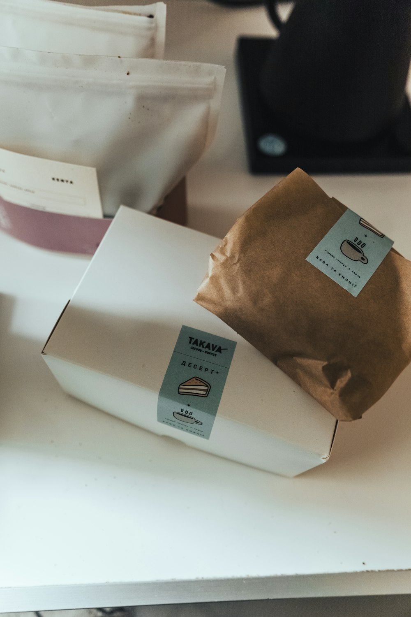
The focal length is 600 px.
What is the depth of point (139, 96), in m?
0.38
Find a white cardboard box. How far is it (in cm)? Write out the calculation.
Pixel: (144, 345)
Opposite edges: (87, 273), (313, 466)
Size in the image = sqrt((313 - 87)^2 + (466 - 273)^2) = 297 px
Physical size: about 19.0 cm
Depth = focal length * physical size / size in the image = 600 * 19.0 / 297 = 38.4 cm
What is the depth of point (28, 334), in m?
0.46
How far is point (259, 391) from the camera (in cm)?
37.0
